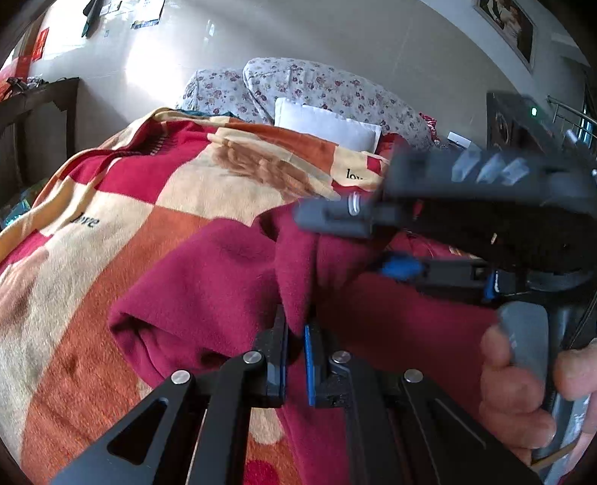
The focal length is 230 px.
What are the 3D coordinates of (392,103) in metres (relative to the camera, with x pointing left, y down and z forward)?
(-0.408, -0.605, 0.818)

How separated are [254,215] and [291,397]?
0.180 meters

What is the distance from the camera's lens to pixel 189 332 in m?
0.110

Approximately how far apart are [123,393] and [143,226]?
0.541 feet

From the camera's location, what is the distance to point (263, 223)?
207mm

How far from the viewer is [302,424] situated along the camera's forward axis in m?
0.120

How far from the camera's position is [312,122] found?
28.38 inches

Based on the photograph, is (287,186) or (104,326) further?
(287,186)

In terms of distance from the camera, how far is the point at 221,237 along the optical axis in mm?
158

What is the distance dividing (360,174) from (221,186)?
1.142 ft

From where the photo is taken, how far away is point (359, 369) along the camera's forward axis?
0.066m

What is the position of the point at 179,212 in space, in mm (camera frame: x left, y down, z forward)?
(128, -34, 226)

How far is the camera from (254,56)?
0.865 meters

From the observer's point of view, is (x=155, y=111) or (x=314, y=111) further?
(x=314, y=111)

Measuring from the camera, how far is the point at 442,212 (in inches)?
2.69

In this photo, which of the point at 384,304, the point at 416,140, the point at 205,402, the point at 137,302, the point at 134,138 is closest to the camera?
the point at 205,402

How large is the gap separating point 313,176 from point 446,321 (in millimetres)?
299

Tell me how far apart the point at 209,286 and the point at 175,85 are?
128.9 centimetres

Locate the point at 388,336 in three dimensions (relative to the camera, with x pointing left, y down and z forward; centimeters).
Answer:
(-8.2, 8.5, 18.6)

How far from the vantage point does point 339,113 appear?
798 millimetres

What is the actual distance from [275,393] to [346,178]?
1.599 ft

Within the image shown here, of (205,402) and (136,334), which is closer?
(205,402)

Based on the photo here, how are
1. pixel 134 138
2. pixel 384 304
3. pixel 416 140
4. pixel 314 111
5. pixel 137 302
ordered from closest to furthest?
1. pixel 137 302
2. pixel 384 304
3. pixel 134 138
4. pixel 314 111
5. pixel 416 140
